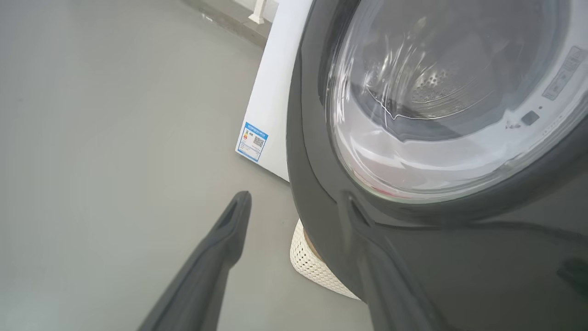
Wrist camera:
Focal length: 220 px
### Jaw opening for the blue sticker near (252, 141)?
72 millimeters

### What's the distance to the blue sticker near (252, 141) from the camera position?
644 millimeters

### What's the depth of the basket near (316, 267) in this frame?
457 millimeters

